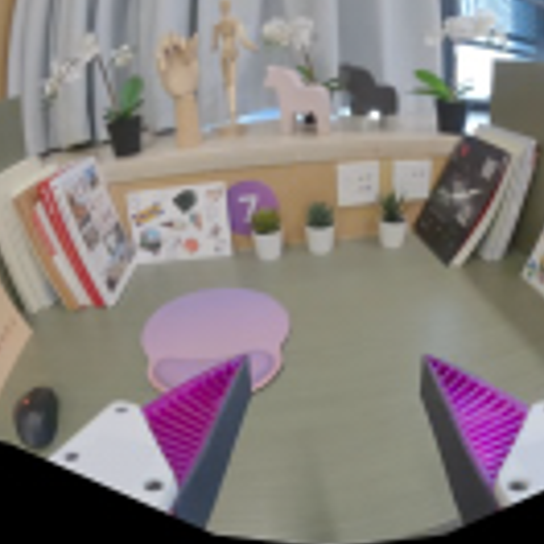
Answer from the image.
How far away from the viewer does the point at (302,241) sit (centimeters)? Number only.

76.4

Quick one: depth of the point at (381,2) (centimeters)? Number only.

78.3

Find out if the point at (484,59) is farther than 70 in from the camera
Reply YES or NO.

NO

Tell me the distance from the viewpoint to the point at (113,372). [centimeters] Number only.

47.7

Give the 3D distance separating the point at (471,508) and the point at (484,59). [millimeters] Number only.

1491

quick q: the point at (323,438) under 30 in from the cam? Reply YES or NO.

YES

